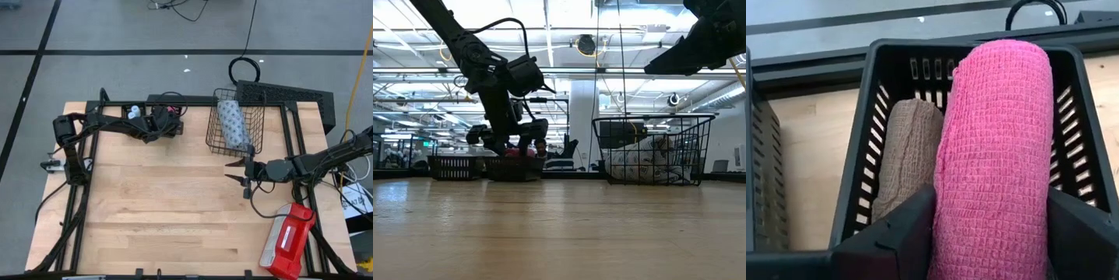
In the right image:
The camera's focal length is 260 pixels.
What move do the gripper fingers need, in their own frame, to reach the small black tray at column 861, row 153? Answer: Travel 5.2 centimeters left, 1.6 centimeters up and 0.4 centimeters forward.
What move do the gripper fingers need, in their own frame, to reach the pink block at column 996, row 137? Answer: Travel 0.2 centimeters right, 2.8 centimeters up and 1.0 centimeters back.
What move do the gripper fingers need, in their own frame, to reach the brown block at column 907, row 160? Answer: Travel 3.4 centimeters left, 1.1 centimeters up and 1.0 centimeters forward.
